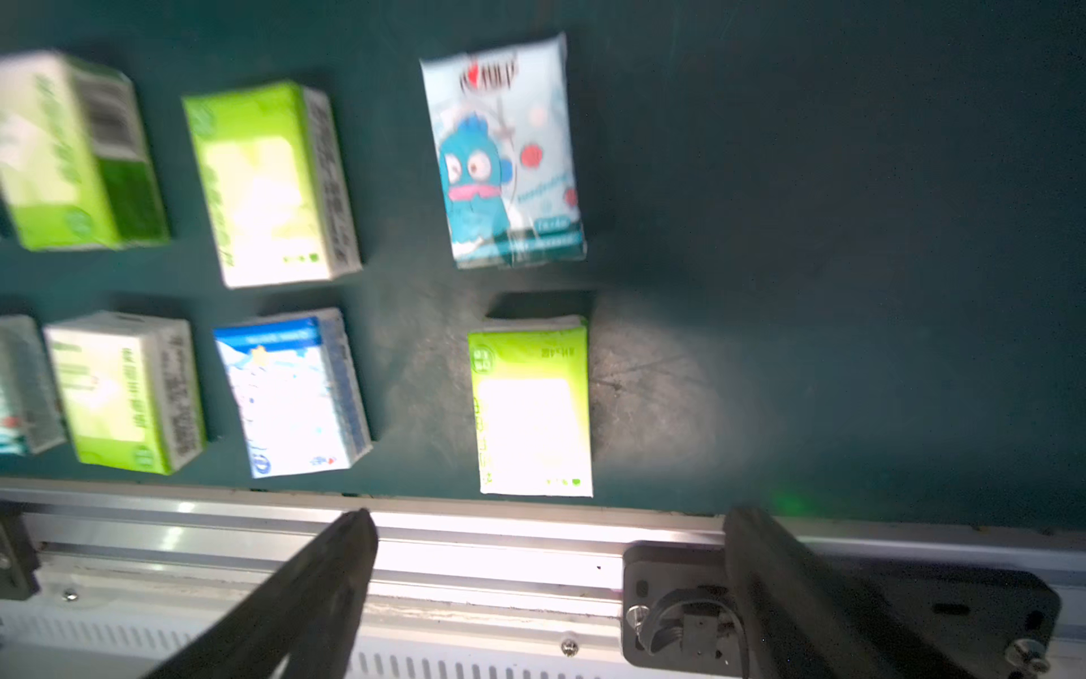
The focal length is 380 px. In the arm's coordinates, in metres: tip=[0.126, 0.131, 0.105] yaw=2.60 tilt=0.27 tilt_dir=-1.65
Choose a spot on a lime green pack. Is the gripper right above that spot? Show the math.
Lime green pack: at (532, 411)
Going straight down, the gripper lands at: (565, 411)
Gap right in the image ≈ -0.015 m
Gap up in the image ≈ -0.001 m
Image right, in the arm's axes = (cos(yaw), sin(yaw)) = (cos(2.60), sin(2.60)) = (-0.857, 0.516)
Image up, in the arm's axes = (-sin(yaw), cos(yaw)) = (-0.516, -0.857)
Move = gap right · image right + gap up · image up = -0.015 · (-0.857, 0.516) + (-0.001) · (-0.516, -0.857) = (0.013, -0.007) m
Goal = tip + move = (0.126, 0.131) + (0.013, -0.007) = (0.139, 0.124) m
Distance to move = √(0.013² + (-0.007)²) = 0.015 m
Lined up (within 0.02 m)? 0.015 < 0.02, so yes
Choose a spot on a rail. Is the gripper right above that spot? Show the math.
Rail: at (469, 546)
Going straight down, the gripper lands at: (565, 411)
Gap right in the image ≈ -0.055 m
Gap up in the image ≈ -0.094 m
Image right, in the arm's axes = (cos(yaw), sin(yaw)) = (cos(2.60), sin(2.60)) = (-0.857, 0.516)
Image up, in the arm's axes = (-sin(yaw), cos(yaw)) = (-0.516, -0.857)
Move = gap right · image right + gap up · image up = -0.055 · (-0.857, 0.516) + (-0.094) · (-0.516, -0.857) = (0.096, 0.052) m
Goal = tip + move = (0.126, 0.131) + (0.096, 0.052) = (0.222, 0.183) m
Distance to move = √(0.096² + 0.052²) = 0.109 m
Lined up (within 0.02 m)? 0.109 ≥ 0.02, so no
